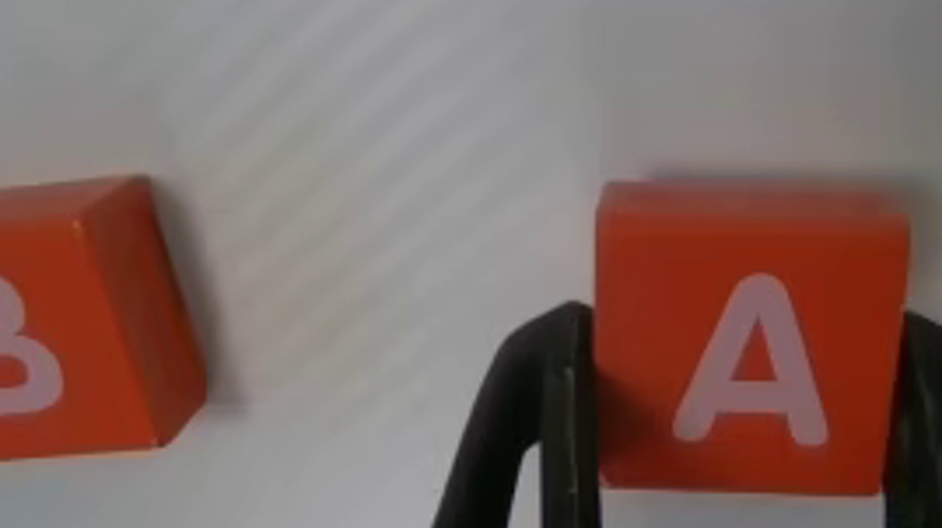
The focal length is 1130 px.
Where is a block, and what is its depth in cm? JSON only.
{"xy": [12, 284], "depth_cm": 12.3}
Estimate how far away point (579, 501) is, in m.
0.094
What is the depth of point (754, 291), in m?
0.107
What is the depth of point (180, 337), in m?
0.137
